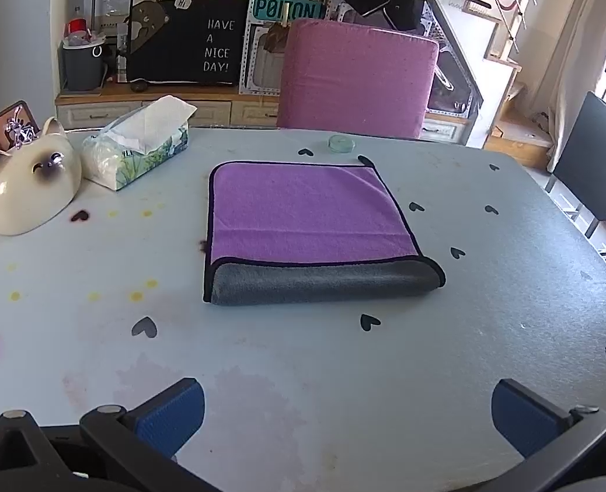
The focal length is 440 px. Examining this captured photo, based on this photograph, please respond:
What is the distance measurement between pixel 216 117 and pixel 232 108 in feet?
0.32

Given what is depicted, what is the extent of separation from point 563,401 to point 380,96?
191.0cm

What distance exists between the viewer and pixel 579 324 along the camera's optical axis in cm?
54.7

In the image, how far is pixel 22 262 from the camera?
1.602 ft

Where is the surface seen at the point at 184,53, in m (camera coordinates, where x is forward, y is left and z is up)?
(2.092, 0.643, 1.018)

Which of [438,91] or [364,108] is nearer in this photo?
[364,108]

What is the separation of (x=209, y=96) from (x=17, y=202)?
1.86 metres

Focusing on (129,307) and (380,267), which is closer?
(129,307)

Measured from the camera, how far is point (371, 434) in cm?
39.1

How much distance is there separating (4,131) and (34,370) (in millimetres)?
342

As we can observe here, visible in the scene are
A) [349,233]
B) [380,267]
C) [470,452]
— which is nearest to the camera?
[470,452]

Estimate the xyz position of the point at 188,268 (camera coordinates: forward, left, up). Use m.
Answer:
(0.527, 0.142, -0.027)

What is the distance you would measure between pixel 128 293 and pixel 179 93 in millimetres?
1959

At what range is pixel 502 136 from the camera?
2.59 m

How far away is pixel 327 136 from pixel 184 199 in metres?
0.35

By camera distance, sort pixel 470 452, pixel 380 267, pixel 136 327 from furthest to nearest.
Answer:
pixel 380 267
pixel 136 327
pixel 470 452

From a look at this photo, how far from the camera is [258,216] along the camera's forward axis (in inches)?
24.35

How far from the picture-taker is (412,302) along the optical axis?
538 mm

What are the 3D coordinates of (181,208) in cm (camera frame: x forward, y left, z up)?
(61.6, 17.7, 5.5)

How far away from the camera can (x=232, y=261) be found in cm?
51.1

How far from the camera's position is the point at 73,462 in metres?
0.09

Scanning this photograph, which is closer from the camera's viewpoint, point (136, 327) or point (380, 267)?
point (136, 327)

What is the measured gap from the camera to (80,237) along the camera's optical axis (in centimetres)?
53.8
